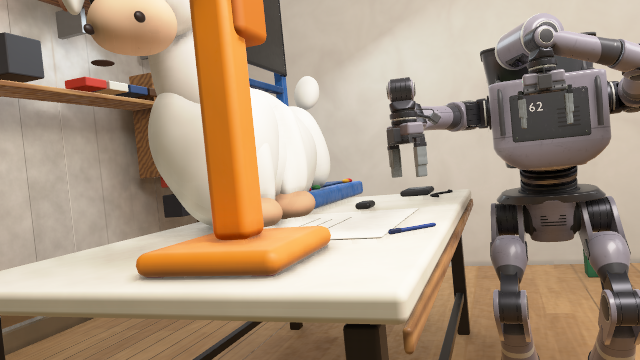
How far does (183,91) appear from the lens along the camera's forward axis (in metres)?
1.50

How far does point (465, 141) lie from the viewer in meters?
3.79

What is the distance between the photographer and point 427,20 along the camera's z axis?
3.83 metres

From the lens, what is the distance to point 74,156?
339.2cm

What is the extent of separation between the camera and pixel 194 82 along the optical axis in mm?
1494

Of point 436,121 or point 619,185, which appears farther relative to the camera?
point 619,185

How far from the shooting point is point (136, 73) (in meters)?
4.06

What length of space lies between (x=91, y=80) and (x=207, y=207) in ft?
6.61

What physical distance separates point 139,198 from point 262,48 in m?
2.06

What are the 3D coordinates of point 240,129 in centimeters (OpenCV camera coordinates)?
(-16.5, -10.5, 99.6)

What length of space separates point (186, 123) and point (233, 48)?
0.56m

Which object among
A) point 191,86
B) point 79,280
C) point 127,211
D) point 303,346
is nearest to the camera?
point 79,280

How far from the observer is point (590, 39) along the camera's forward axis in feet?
3.90

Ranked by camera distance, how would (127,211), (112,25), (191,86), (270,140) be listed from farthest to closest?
(127,211) > (270,140) > (191,86) > (112,25)

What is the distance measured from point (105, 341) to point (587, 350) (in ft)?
8.39

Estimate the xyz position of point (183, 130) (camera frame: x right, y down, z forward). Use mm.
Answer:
(-424, -154, 1492)

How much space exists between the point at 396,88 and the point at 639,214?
10.109ft

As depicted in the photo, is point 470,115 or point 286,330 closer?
point 470,115

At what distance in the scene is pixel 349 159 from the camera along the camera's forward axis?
13.525 feet

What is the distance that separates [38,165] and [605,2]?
158.87 inches

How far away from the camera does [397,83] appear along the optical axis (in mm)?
1189

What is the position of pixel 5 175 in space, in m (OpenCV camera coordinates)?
(-1.903, -0.027, 2.906)
